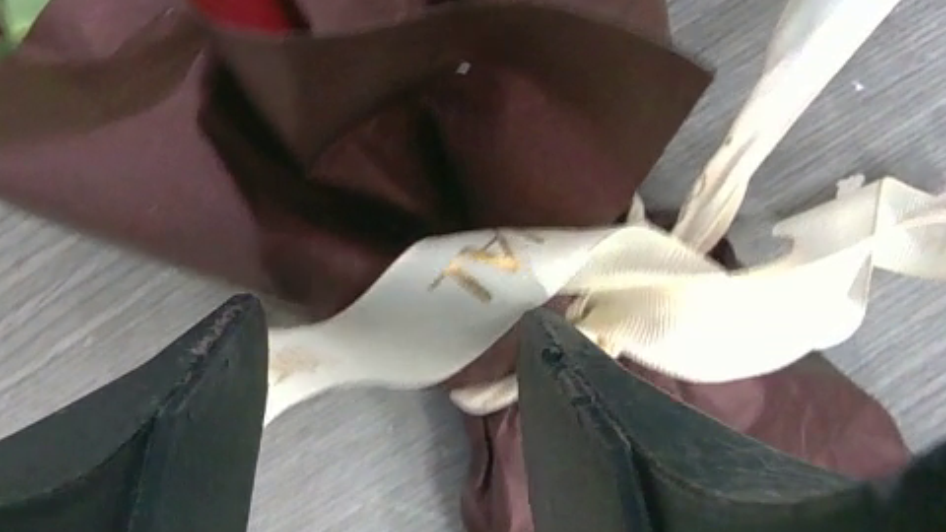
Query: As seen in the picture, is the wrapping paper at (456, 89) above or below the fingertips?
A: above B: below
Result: A
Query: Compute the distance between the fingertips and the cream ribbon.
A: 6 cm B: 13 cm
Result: A
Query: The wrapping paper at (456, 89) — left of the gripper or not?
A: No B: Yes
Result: A
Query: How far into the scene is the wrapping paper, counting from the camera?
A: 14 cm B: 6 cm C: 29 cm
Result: A
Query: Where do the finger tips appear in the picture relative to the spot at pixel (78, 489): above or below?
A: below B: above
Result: B
